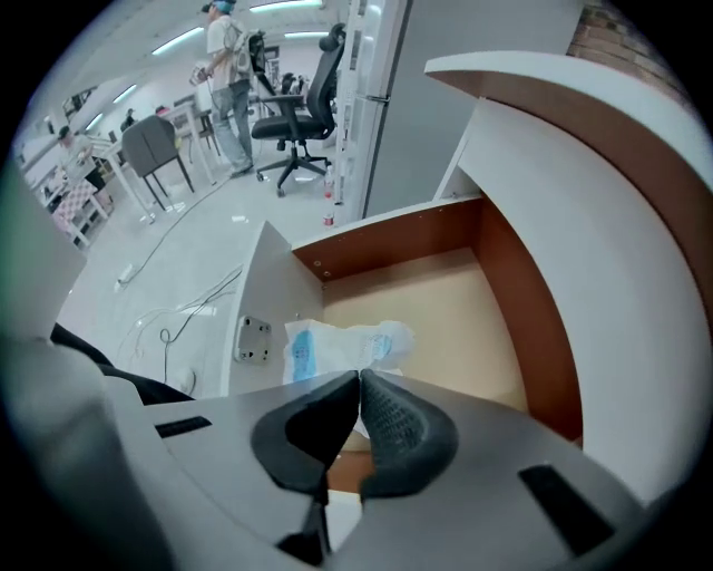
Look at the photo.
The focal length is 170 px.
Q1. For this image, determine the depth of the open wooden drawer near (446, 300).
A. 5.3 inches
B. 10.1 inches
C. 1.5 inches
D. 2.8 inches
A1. B.

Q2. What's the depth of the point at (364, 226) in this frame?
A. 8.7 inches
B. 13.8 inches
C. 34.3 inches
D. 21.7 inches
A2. A.

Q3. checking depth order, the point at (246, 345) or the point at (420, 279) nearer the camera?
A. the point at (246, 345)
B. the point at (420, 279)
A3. A.

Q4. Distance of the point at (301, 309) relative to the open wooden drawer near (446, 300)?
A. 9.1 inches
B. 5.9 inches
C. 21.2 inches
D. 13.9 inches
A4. A.

